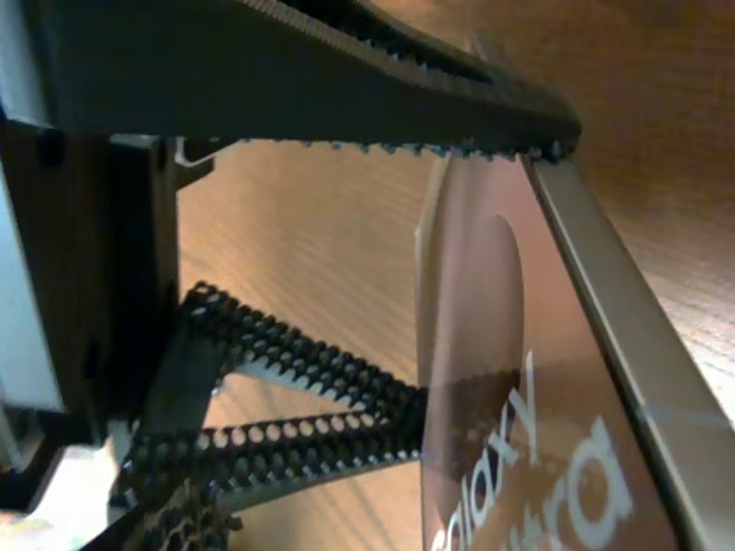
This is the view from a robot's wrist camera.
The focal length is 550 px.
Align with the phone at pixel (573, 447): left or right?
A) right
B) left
A
